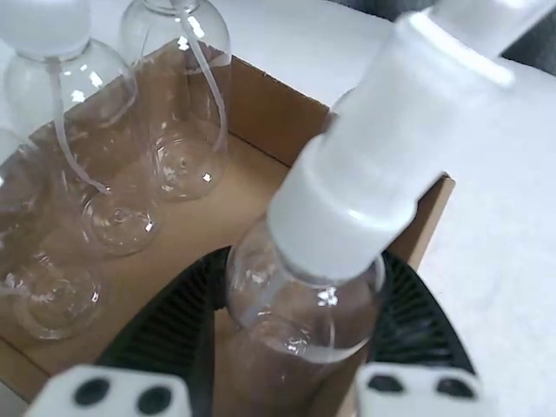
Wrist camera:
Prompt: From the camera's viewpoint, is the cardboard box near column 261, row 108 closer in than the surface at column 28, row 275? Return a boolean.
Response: False

